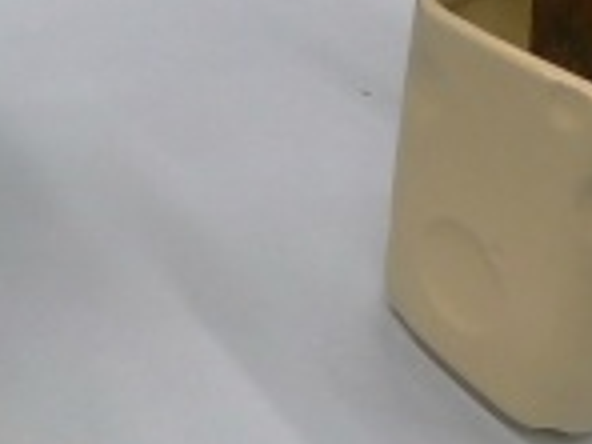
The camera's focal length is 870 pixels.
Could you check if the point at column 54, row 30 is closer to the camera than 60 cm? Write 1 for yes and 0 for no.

1

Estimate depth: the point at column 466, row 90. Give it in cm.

about 21.4 cm

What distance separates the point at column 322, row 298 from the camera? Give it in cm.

about 29.4 cm

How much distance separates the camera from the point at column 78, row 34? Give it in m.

about 0.444 m

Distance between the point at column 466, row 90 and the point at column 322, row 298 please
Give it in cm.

about 10.4 cm

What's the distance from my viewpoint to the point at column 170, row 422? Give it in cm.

about 25.1 cm

